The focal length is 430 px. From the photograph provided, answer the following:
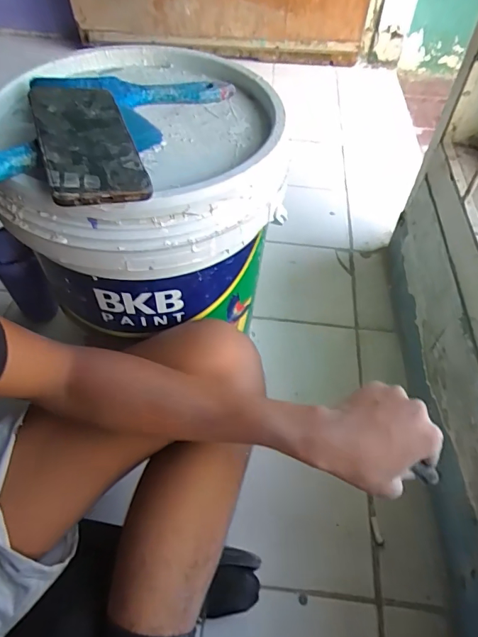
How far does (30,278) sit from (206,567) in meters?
0.453

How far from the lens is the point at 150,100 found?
0.458 meters

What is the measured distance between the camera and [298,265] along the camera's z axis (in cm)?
84.4

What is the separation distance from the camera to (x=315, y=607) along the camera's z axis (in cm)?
50.0

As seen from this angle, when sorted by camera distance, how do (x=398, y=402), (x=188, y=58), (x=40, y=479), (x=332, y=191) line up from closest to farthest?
1. (x=398, y=402)
2. (x=40, y=479)
3. (x=188, y=58)
4. (x=332, y=191)

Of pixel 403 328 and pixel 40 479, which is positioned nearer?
pixel 40 479

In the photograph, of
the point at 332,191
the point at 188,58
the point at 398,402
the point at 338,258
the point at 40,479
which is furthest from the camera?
the point at 332,191

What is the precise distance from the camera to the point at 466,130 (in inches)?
25.15

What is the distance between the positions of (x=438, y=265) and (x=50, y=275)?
0.507 meters

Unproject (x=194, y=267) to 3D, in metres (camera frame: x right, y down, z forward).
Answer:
(-0.042, -0.048, 0.409)

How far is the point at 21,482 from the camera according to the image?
421 mm

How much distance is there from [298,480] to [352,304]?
32.8 centimetres

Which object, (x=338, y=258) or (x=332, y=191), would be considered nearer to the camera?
(x=338, y=258)

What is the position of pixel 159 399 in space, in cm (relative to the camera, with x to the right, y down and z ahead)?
(-7.0, 7.1, 38.0)

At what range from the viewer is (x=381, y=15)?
1.279 metres

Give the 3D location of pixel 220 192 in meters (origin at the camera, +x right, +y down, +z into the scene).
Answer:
(-0.016, -0.105, 0.362)

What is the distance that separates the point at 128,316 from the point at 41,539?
232 mm

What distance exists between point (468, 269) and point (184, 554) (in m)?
0.445

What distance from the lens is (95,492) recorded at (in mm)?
441

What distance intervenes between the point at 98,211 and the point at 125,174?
0.035 meters

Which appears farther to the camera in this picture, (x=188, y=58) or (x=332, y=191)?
(x=332, y=191)

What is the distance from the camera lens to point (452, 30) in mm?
1346

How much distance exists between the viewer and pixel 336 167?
3.300 feet
